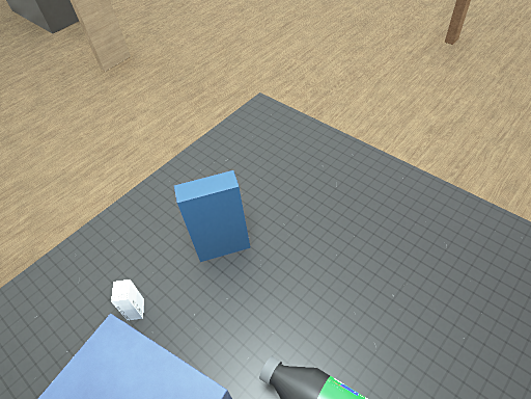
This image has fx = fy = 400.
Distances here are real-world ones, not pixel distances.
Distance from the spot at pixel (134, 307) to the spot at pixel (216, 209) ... 7 inches
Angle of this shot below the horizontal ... 51°
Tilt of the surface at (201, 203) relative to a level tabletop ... 90°
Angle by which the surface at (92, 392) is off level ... 0°
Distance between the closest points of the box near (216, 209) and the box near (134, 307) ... 4 inches
